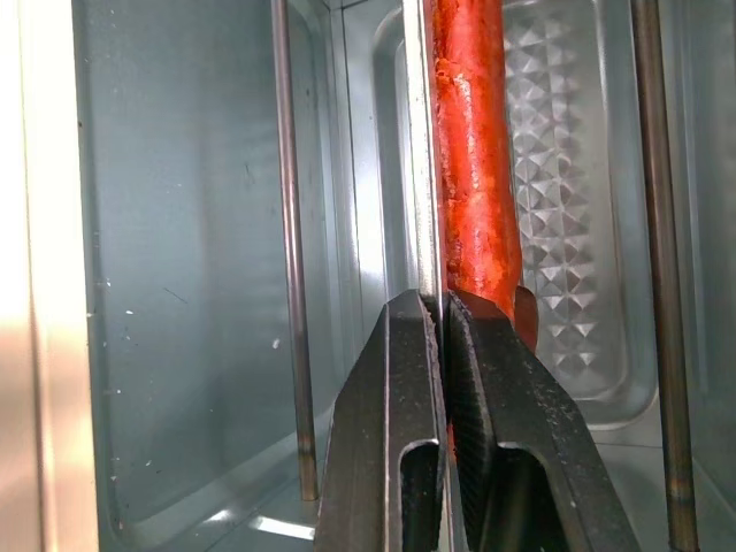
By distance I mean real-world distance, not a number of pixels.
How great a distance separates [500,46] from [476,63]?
1.2 cm

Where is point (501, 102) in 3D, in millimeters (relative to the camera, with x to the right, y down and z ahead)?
(31, -39, 103)

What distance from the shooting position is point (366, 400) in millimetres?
64

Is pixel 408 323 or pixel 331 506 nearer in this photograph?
pixel 331 506

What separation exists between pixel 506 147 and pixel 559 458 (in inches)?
2.76

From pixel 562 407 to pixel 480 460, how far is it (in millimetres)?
14

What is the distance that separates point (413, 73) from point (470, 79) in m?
0.013

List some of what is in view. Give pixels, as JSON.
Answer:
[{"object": "sausage tray", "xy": [564, 207]}]

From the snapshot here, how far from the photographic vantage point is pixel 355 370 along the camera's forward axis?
70mm

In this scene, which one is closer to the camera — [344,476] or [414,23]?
[344,476]

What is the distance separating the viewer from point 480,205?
97 mm

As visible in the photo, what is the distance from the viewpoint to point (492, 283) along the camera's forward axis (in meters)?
0.096

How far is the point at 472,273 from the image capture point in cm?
9.6

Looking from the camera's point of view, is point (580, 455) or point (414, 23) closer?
point (580, 455)

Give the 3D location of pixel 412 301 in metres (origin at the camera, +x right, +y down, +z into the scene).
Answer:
(0.009, 0.005, 0.083)

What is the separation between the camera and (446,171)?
9.9 centimetres

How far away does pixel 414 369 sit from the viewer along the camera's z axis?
6.8 cm

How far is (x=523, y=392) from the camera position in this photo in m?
0.064
